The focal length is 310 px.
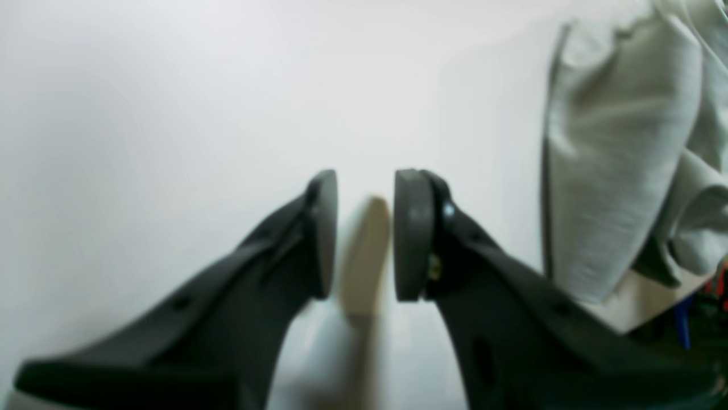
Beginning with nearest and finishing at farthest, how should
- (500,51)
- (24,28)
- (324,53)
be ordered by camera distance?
1. (24,28)
2. (324,53)
3. (500,51)

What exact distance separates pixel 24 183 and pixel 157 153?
3.1cm

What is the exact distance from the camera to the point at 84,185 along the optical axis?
3.27 inches

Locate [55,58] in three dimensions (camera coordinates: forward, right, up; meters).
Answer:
(0.077, -0.080, 0.038)

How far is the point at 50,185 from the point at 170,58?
0.05m

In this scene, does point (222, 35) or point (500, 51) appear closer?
point (222, 35)

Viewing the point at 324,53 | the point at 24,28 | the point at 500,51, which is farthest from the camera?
the point at 500,51

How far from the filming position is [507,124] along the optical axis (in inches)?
6.38

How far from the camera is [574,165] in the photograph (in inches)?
7.42

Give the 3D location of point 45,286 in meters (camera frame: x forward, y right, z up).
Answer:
(0.082, -0.088, -0.021)

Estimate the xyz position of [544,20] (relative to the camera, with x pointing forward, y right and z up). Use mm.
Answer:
(164, 93, 100)

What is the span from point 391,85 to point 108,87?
3.59 inches

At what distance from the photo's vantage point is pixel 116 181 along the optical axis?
86 mm

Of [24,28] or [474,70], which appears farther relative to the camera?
[474,70]

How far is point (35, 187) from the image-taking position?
78mm

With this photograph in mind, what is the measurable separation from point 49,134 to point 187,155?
0.03m

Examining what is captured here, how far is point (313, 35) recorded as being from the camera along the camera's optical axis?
10.7 centimetres

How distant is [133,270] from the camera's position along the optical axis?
0.302 ft

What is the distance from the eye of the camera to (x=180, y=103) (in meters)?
0.09

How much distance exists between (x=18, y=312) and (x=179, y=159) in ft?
0.19

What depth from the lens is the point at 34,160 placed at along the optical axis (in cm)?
7.8

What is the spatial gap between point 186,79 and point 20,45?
0.04m
